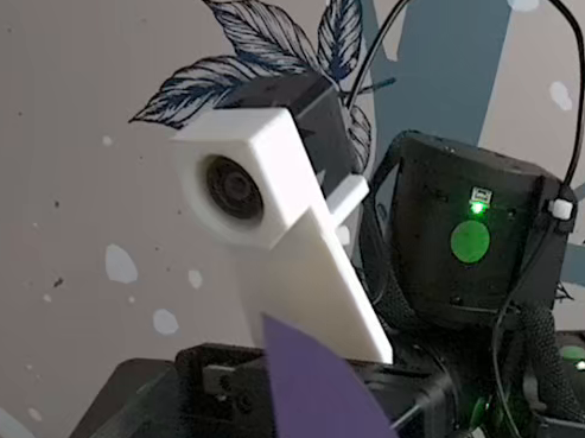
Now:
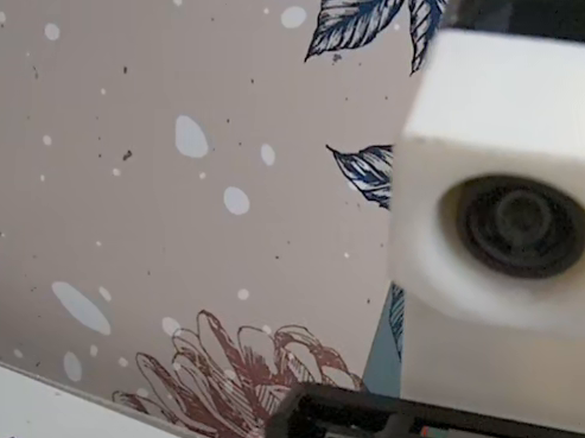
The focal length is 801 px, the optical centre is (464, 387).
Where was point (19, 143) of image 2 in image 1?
out of view
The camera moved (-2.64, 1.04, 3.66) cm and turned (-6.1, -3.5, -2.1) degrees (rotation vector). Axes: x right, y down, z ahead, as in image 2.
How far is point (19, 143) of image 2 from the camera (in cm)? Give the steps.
Match in image 1: out of view, so can't triangulate
Depth ≈ 72.0 cm
